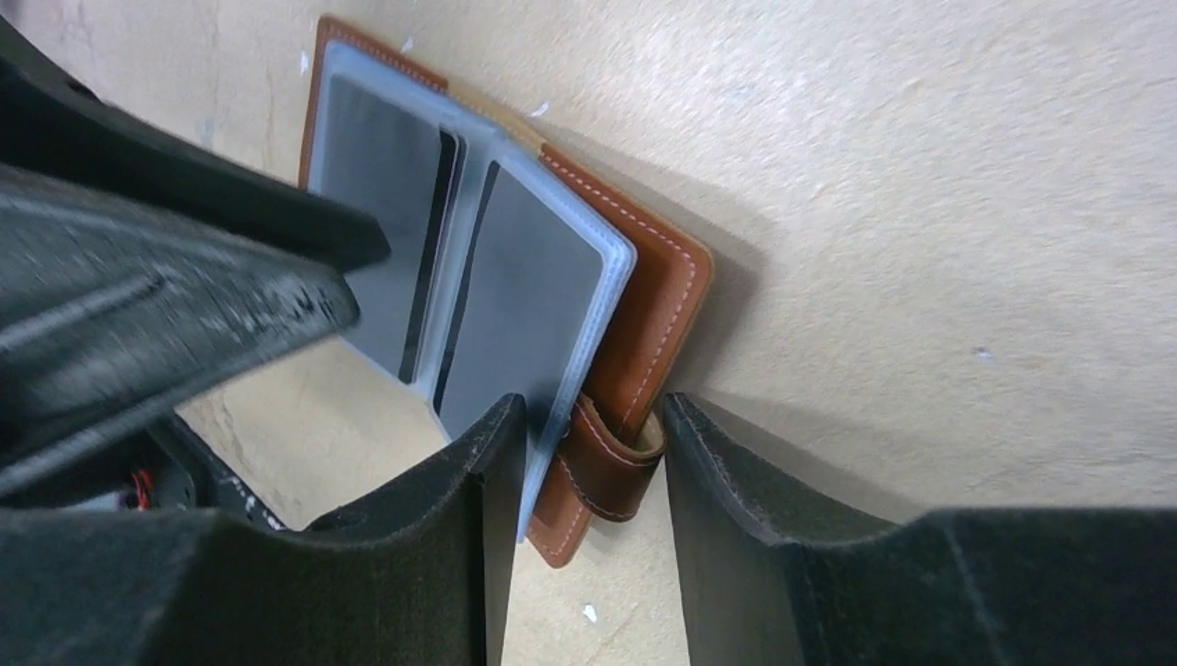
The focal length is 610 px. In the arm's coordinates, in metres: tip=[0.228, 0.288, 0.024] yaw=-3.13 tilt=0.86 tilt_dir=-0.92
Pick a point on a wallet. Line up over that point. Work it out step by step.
Wallet: pixel (561, 267)
Spot straight below the gripper: (593, 404)
Gap right in the picture ≈ -0.003 m
Gap up in the picture ≈ 0.035 m
Picture right, in the arm's axes = (cos(yaw), sin(yaw)) = (cos(-3.13), sin(-3.13)) = (-1.000, -0.012)
Picture up, in the arm's axes = (-sin(yaw), cos(yaw)) = (0.012, -1.000)
Move = gap right × picture right + gap up × picture up = -0.003 × (-1.000, -0.012) + 0.035 × (0.012, -1.000) = (0.003, -0.035) m
New position = tip + move = (0.228, 0.288) + (0.003, -0.035) = (0.231, 0.253) m
Distance to move = √(0.003² + (-0.035)²) = 0.035 m
Lined up already (within 0.02 m)? 0.035 ≥ 0.02, so no
